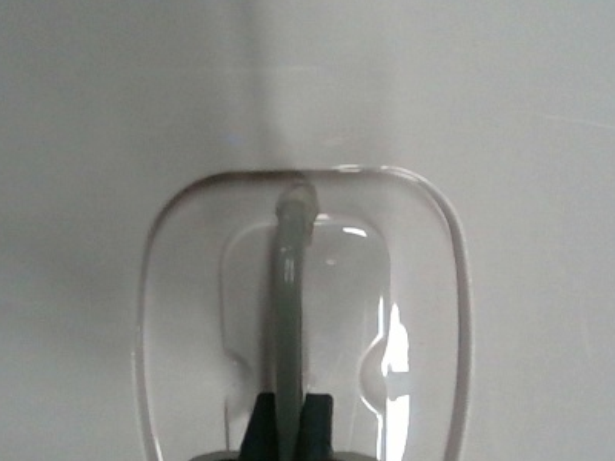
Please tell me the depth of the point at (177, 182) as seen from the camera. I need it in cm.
18.8
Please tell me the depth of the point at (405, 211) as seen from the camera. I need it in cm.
19.8
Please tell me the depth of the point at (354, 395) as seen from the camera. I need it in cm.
20.8
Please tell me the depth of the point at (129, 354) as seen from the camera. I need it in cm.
20.1
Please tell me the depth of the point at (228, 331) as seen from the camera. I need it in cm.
20.2
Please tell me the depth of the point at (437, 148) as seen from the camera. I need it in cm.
19.1
